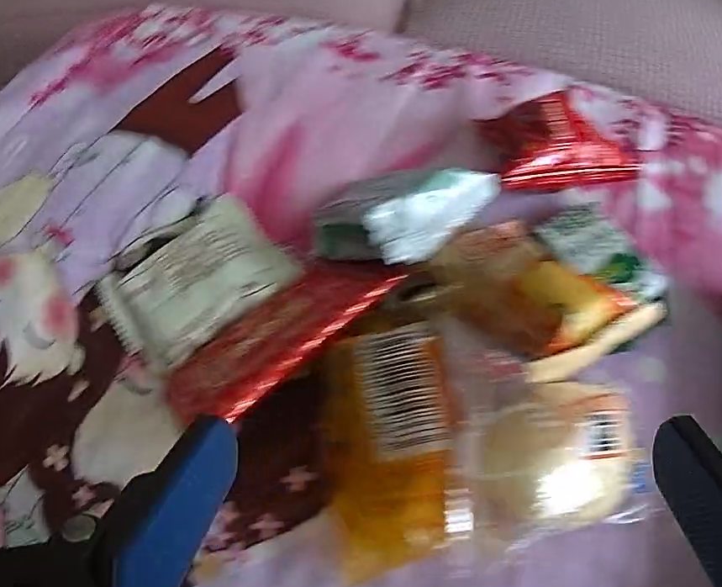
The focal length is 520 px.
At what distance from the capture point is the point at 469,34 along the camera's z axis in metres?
0.384

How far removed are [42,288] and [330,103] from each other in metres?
0.206

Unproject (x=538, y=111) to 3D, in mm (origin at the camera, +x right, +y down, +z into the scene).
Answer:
(89, -94, 241)

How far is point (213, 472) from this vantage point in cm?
10.1

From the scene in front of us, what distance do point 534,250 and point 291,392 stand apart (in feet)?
0.389

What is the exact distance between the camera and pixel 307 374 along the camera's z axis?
22.5 cm

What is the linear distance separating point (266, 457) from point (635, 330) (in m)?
0.161

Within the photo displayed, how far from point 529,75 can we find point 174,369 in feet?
0.979

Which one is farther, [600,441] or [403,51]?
[403,51]

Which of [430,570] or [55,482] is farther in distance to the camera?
[55,482]

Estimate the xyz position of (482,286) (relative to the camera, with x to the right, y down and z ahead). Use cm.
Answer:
(4.8, -0.3, 20.1)

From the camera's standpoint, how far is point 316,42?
1.159 feet

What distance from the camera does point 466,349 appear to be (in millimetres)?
166

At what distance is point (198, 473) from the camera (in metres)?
0.095

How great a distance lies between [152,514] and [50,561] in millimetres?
21

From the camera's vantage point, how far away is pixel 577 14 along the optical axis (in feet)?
1.230

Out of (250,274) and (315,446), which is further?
(250,274)

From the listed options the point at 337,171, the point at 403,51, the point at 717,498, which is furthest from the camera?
the point at 403,51

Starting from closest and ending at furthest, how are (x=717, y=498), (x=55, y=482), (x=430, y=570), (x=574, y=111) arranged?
(x=717, y=498) < (x=430, y=570) < (x=55, y=482) < (x=574, y=111)

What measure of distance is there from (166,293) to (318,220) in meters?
0.081

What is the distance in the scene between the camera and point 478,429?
153mm

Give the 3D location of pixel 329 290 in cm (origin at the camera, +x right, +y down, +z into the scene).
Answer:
(-1.3, -0.1, 21.6)

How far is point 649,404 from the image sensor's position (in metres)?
0.204
